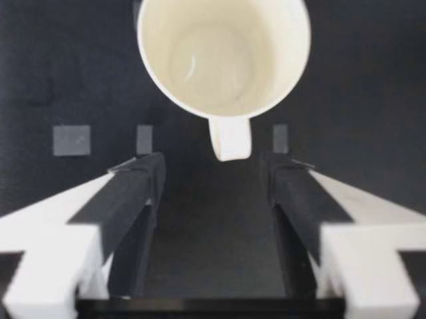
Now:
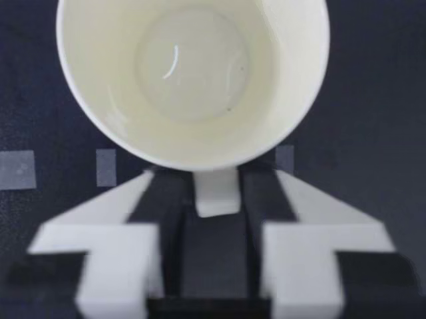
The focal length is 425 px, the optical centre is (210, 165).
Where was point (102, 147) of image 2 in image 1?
[142, 123]
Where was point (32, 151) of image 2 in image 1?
[89, 126]
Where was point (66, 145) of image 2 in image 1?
[115, 121]
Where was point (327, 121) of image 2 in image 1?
[312, 108]
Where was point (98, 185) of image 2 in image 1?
[137, 152]
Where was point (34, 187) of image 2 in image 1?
[88, 153]
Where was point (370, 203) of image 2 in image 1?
[345, 172]
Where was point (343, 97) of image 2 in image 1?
[323, 90]
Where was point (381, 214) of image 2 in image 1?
[354, 181]
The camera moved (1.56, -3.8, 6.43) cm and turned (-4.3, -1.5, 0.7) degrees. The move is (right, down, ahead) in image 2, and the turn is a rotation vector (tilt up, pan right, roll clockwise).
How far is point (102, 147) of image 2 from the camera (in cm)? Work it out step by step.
In image 1: (142, 123)
Lens distortion: small
Without the rotation = (142, 123) rotated by (4.3, 1.5, -0.7) degrees = (152, 91)
Parallax in y = 91 - 147 = -56 px
Pixels from centre = 91 - 165 = -74 px
Depth = (focal length * move down - pixels from centre * move ahead) / parallax = (425 * (-3.8) - (-74) * 6.43) / (-56) = (-1615 - (-475.82)) / (-56) = -1139.18 / (-56) = 20.3 cm
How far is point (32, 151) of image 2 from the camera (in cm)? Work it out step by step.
In image 1: (89, 126)
Lens distortion: small
Without the rotation = (89, 126) rotated by (4.3, 1.5, -0.7) degrees = (99, 95)
Parallax in x = 99 - 32 = 67 px
Pixels from centre = 99 - 210 = -111 px
Depth = (focal length * move right - pixels from centre * move ahead) / parallax = (425 * 1.56 - (-111) * 6.43) / 67 = (663 - (-713.73)) / 67 = 1376.73 / 67 = 20.5 cm
